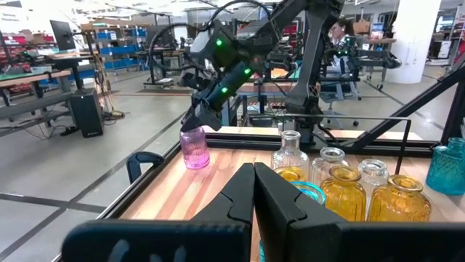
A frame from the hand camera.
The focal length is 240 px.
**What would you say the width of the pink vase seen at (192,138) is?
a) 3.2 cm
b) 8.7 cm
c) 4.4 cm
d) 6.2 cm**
d) 6.2 cm

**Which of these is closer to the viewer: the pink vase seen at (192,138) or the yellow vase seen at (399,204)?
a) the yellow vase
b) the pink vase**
a) the yellow vase

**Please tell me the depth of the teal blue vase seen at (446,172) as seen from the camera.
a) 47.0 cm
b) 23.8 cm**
a) 47.0 cm

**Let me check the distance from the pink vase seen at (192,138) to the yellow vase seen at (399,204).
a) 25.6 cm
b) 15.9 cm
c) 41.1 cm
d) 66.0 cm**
c) 41.1 cm

